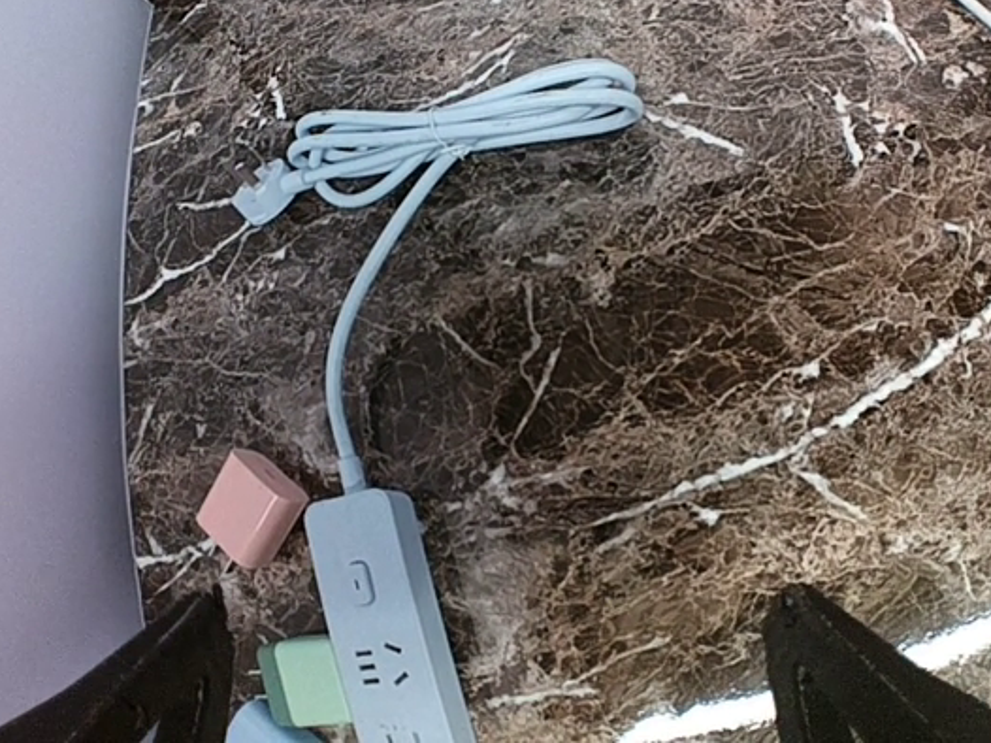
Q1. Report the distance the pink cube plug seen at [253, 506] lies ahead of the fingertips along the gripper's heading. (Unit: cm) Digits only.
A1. 14.4

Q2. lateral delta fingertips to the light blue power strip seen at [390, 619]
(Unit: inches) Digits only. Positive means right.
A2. -1.7

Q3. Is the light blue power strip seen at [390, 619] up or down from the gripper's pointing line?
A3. down

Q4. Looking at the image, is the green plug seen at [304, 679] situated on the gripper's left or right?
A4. left

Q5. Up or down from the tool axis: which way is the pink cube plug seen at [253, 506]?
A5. down

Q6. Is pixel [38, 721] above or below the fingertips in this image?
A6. below

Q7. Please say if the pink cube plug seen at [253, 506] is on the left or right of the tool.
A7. left

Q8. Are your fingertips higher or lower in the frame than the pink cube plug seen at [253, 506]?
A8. lower

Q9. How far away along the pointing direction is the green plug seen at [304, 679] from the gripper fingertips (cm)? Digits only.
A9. 8.7

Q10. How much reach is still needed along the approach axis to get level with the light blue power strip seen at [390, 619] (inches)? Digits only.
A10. 3.9

